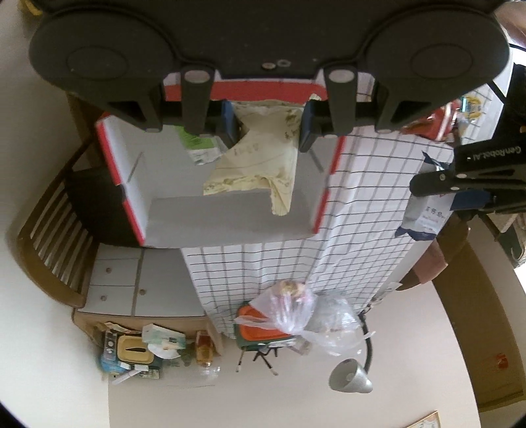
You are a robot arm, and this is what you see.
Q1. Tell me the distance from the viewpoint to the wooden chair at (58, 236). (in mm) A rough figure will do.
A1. 665 millimeters

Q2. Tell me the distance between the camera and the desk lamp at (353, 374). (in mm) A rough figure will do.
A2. 652 millimeters

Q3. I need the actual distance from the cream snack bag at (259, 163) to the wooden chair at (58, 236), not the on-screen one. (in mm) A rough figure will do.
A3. 959 millimeters

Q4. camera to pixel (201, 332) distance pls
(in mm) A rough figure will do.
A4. 832 millimeters

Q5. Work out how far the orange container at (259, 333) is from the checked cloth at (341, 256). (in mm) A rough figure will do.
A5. 329 millimeters

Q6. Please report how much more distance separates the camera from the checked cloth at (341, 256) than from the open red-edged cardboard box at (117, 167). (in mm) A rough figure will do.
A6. 391 millimeters

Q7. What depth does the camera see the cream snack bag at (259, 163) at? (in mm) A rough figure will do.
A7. 125 millimeters

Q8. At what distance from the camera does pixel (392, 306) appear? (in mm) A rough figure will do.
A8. 1117 millimeters

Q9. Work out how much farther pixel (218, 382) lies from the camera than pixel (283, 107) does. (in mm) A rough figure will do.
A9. 729 millimeters

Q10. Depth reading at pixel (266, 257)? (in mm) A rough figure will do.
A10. 589 millimeters

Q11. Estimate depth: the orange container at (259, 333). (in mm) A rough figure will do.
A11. 650 millimeters

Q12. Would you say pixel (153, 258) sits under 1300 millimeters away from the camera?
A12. Yes

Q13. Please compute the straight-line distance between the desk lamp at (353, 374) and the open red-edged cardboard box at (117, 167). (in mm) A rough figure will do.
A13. 884 millimeters

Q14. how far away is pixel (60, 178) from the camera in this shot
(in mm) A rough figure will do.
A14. 644 millimeters

